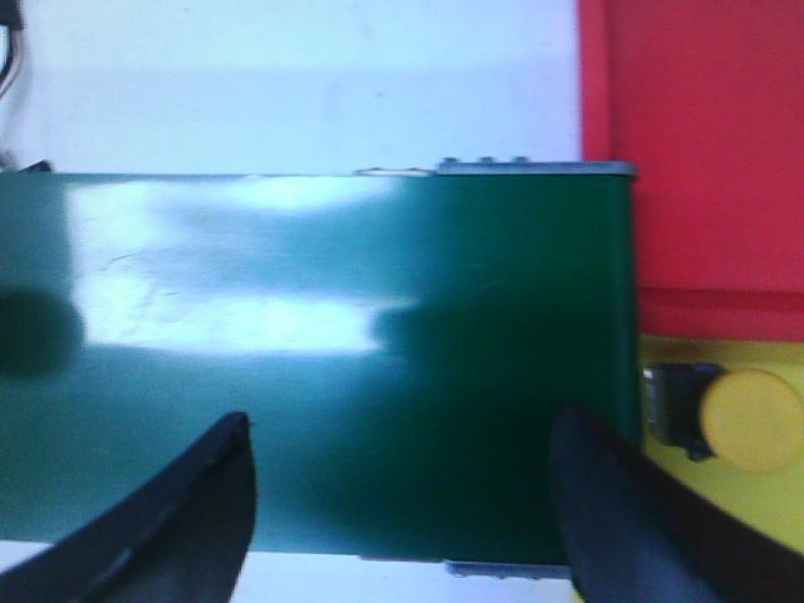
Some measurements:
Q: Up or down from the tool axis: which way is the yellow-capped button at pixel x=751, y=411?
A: down
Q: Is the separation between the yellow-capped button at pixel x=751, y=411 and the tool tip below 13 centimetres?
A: nope
